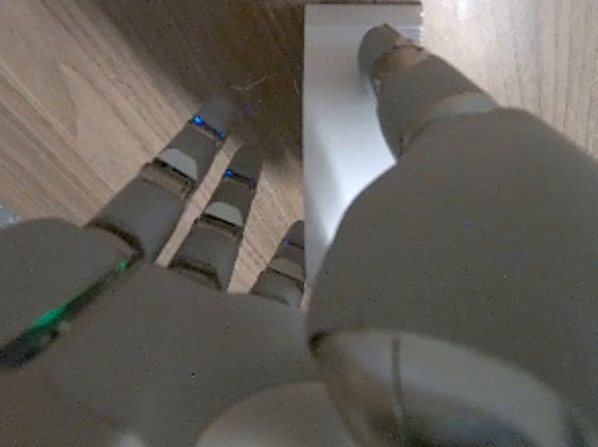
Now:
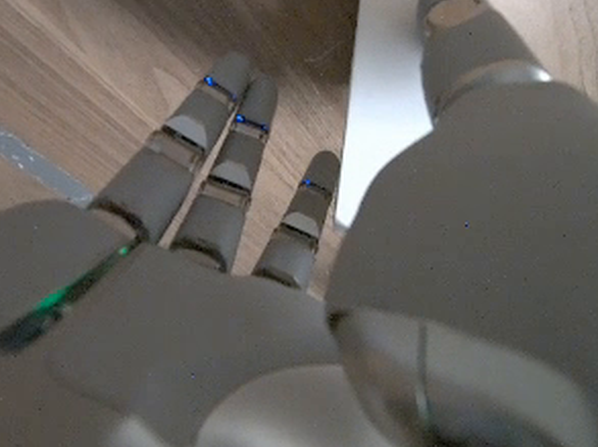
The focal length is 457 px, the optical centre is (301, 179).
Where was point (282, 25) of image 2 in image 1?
[210, 46]
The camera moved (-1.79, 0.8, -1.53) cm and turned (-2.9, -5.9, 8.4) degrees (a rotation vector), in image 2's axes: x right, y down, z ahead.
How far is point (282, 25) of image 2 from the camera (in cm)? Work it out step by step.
In image 1: (210, 46)
Lens distortion: small, but non-square pixels can throw off triangulation
Depth ≈ 20.7 cm
